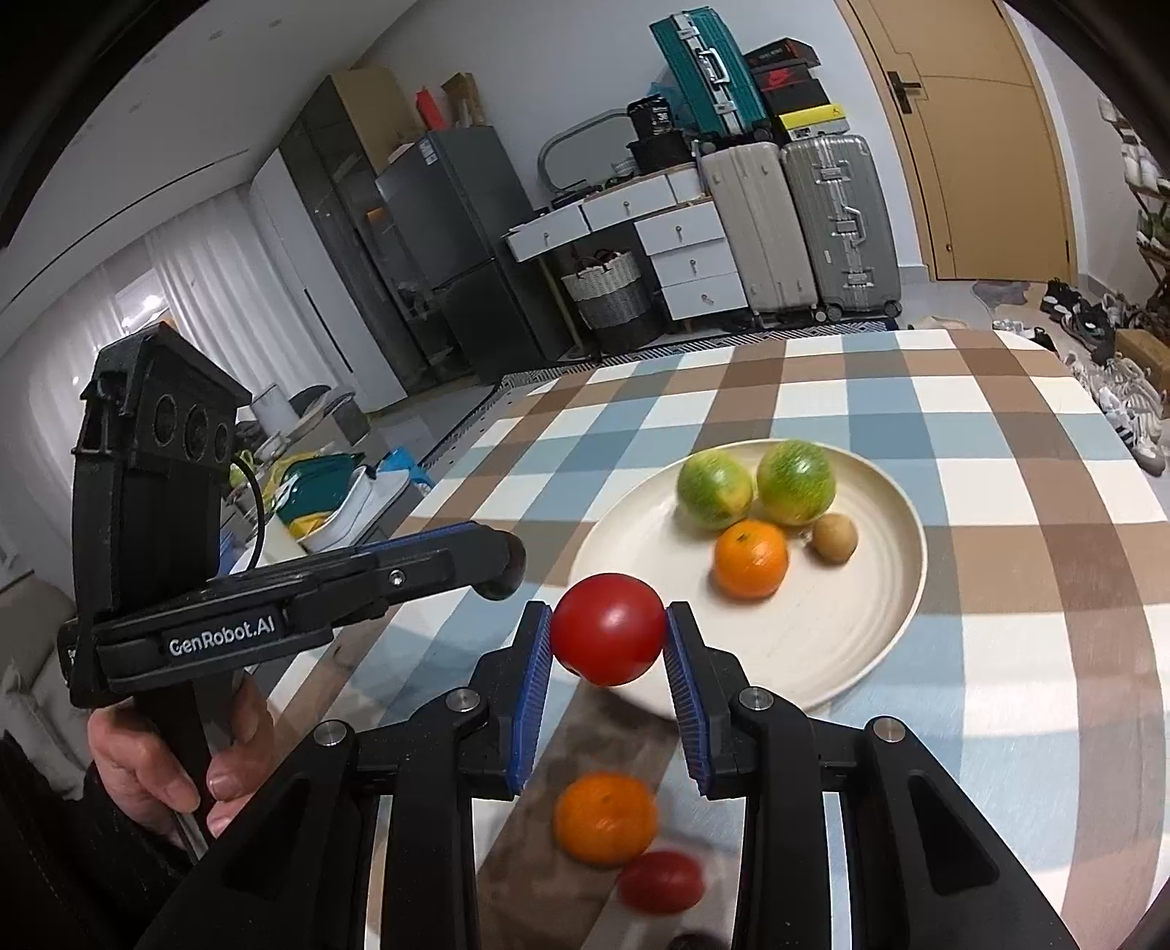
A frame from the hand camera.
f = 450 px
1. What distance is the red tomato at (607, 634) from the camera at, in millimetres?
Around 112 mm.
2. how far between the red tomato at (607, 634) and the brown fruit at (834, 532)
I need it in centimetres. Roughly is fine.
I'd say 17 cm.
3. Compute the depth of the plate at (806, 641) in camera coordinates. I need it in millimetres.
About 203 mm from the camera.
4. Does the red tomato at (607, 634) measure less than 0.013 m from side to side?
no
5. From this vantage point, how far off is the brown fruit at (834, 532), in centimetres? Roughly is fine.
That's 22 cm.
